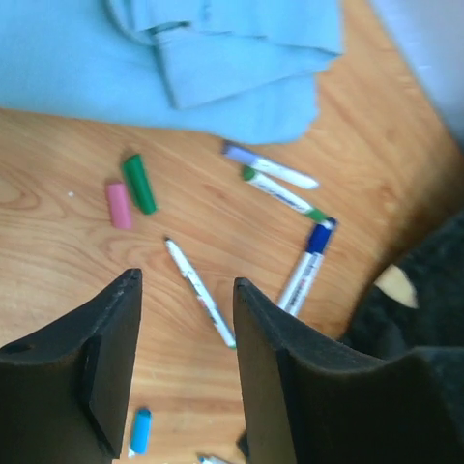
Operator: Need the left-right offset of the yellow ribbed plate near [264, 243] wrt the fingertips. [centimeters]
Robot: not in view
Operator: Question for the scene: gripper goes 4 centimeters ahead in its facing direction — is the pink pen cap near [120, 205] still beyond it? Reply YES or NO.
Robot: YES
